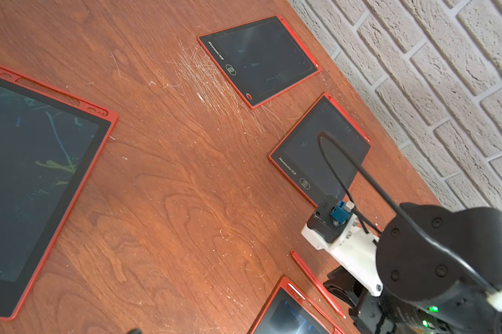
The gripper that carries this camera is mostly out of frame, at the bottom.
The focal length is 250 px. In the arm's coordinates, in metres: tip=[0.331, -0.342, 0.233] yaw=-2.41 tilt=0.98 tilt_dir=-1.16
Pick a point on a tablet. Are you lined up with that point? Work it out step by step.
Tablet: pixel (9, 138)
Where the gripper would land if lowered vertically: (187, 324)
Offset right in the picture ~ -0.199 m
Offset up in the picture ~ 0.162 m
Picture right, in the arm's axes = (cos(yaw), sin(yaw)) = (cos(-2.41), sin(-2.41)) = (-0.744, -0.668)
Picture up, in the arm's axes = (-sin(yaw), cos(yaw)) = (0.668, -0.744)
Move = offset right * picture right + offset up * picture up = -0.199 * (-0.744, -0.668) + 0.162 * (0.668, -0.744) = (0.256, 0.012) m
Target = tip + move = (0.331, -0.342) + (0.256, 0.012) = (0.587, -0.330) m
Length of the move = sqrt(0.256**2 + 0.012**2) = 0.256 m
Lined up (within 0.02 m)? 0.256 >= 0.02, so no
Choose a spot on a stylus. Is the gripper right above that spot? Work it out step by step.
Stylus: pixel (295, 257)
Where the gripper would land if lowered vertically: (187, 324)
Offset right in the picture ~ 0.135 m
Offset up in the picture ~ 0.077 m
Picture right, in the arm's axes = (cos(yaw), sin(yaw)) = (cos(-2.41), sin(-2.41)) = (-0.744, -0.668)
Picture up, in the arm's axes = (-sin(yaw), cos(yaw)) = (0.668, -0.744)
Move = offset right * picture right + offset up * picture up = 0.135 * (-0.744, -0.668) + 0.077 * (0.668, -0.744) = (-0.049, -0.147) m
Target = tip + move = (0.331, -0.342) + (-0.049, -0.147) = (0.282, -0.489) m
Length of the move = sqrt((-0.049)**2 + (-0.147)**2) = 0.155 m
Lined up (within 0.02 m)? 0.155 >= 0.02, so no
